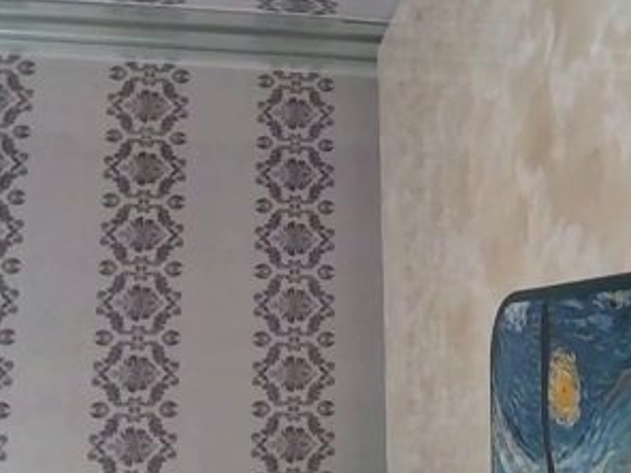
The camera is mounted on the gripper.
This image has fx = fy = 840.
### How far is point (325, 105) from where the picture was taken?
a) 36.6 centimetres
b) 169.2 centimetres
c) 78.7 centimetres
c) 78.7 centimetres

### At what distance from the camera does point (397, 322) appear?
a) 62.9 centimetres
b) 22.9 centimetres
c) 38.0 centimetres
a) 62.9 centimetres

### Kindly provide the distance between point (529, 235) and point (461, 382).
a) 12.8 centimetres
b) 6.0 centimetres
a) 12.8 centimetres

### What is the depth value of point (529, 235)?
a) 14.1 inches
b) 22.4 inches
a) 14.1 inches

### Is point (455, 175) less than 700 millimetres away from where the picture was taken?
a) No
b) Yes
b) Yes

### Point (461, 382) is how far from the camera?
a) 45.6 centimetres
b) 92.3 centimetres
a) 45.6 centimetres

